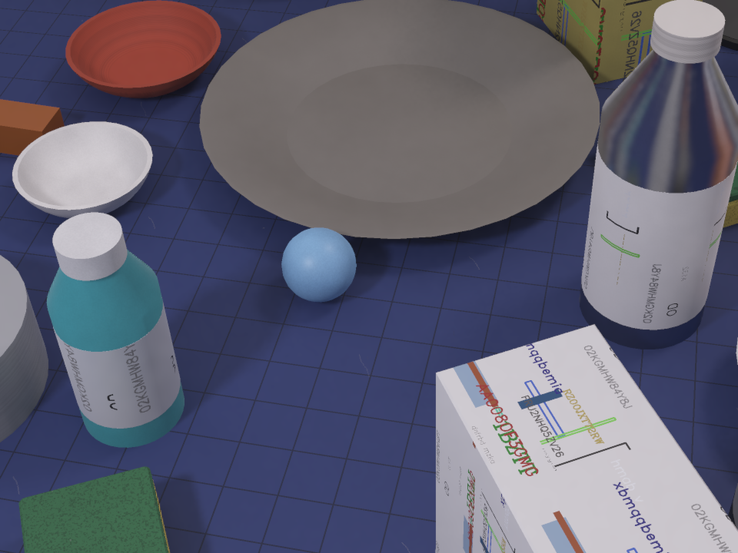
Query: Quick check: how far is the ball @ [318, 264] from pixel [672, 47], in cm? Tell me briefly.
Result: Around 21.2 cm.
Query: Can you see whether the ball @ [318, 264] or the bottle @ [113, 334] is farther from the camera? Answer in a sentence.
Result: The ball is further away.
Query: What distance separates pixel [356, 184] from the camera, in cm? Tell me briefly.
Result: About 72.2 cm.
Query: How far away from the viewer does the bowl @ [144, 48] sit, in cm? Tell me briefly.
Result: Approximately 83.4 cm.
Query: Can you measure the bowl @ [144, 48] to the bottle @ [113, 334], in cm? Answer in a sentence.
Result: I get 35.0 cm.
